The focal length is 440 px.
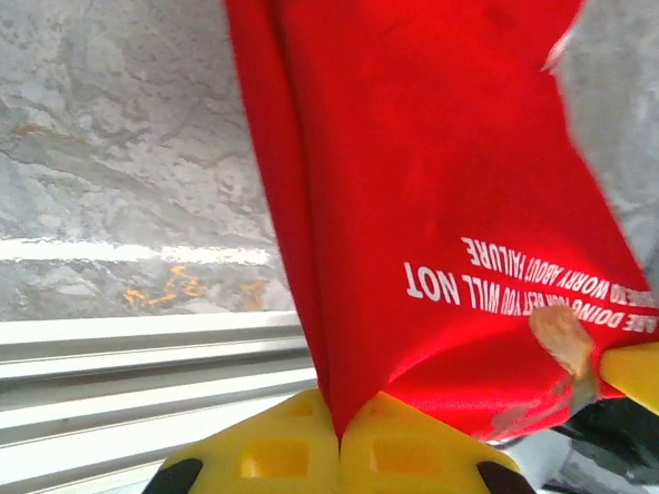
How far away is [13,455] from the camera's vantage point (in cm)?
18.2

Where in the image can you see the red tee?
(412, 179)

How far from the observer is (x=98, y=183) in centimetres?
16.4

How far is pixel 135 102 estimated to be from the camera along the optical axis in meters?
0.162

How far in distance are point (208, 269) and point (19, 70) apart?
0.343ft

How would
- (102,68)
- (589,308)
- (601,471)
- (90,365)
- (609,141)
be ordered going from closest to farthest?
(102,68)
(90,365)
(589,308)
(609,141)
(601,471)

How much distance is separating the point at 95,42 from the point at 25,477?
0.606 feet

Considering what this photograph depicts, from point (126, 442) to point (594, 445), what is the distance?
0.379m

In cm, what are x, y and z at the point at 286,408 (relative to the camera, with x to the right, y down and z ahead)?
(-0.8, 2.9, 7.8)

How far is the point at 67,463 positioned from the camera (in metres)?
0.198

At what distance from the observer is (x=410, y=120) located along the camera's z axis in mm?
211

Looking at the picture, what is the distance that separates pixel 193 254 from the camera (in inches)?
7.81

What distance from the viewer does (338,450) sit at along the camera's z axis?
2.54 inches

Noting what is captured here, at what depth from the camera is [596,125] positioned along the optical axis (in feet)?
1.222

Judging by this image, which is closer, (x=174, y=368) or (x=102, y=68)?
(x=102, y=68)

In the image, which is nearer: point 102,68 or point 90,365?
point 102,68

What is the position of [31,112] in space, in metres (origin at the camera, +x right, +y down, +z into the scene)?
(-0.100, -0.045, 0.144)

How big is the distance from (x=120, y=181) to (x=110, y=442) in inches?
5.00
